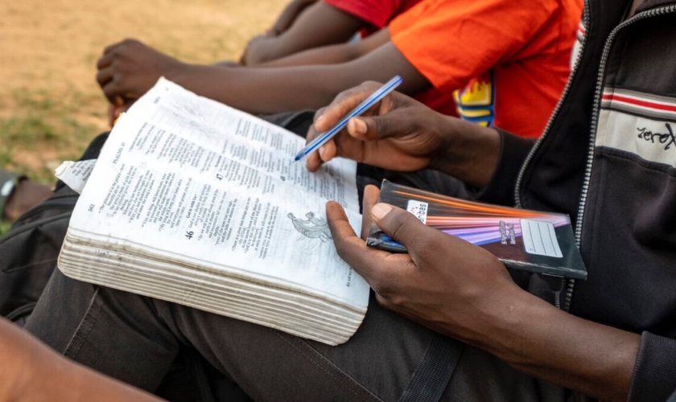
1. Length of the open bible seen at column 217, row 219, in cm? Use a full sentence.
The true length of the open bible seen at column 217, row 219, not its pixel size, is 25 cm.
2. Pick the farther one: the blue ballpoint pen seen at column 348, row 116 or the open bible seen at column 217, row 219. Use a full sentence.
Between the blue ballpoint pen seen at column 348, row 116 and the open bible seen at column 217, row 219, the greater distance from the camera belongs to the blue ballpoint pen.
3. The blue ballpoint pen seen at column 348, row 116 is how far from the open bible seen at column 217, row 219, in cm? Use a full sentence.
The direct distance between the open bible seen at column 217, row 219 and the blue ballpoint pen seen at column 348, row 116 works out to 19 cm.
